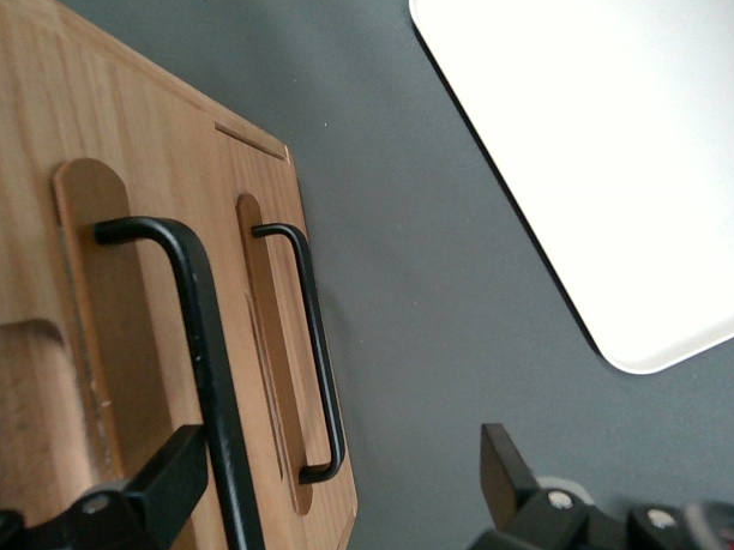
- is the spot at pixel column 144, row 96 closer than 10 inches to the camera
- yes
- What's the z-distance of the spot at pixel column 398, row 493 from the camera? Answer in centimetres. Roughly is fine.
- about 43 centimetres
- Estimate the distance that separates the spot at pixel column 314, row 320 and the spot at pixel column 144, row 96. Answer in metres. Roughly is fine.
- about 0.16 metres
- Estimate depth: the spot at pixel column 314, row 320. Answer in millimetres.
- about 300 millimetres
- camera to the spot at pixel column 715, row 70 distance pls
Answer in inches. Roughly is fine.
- about 14 inches
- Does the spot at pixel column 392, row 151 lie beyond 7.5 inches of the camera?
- yes
